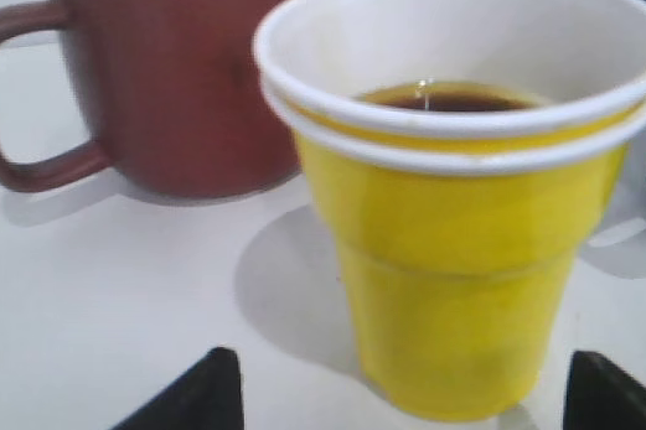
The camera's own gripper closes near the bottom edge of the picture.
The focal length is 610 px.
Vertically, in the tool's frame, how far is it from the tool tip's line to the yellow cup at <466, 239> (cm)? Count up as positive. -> +4.1
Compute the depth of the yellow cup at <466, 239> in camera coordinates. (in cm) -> 9.4
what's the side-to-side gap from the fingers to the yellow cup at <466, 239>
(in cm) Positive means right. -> +1.0
